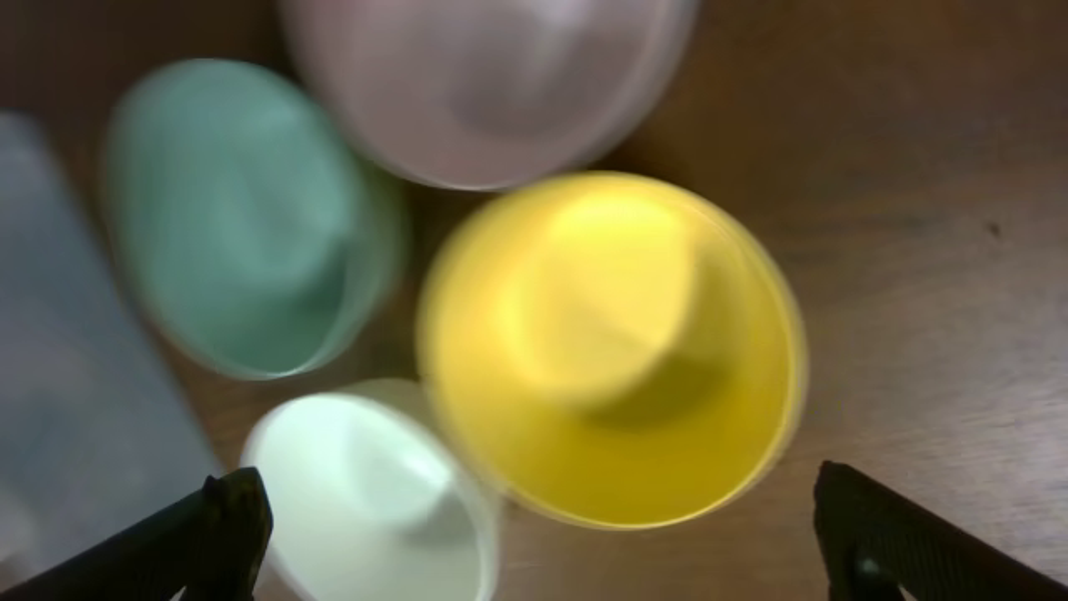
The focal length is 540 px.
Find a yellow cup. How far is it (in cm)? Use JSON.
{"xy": [613, 356], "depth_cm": 21.6}
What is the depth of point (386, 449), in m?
0.269
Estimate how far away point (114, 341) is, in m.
0.319
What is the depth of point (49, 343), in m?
0.340
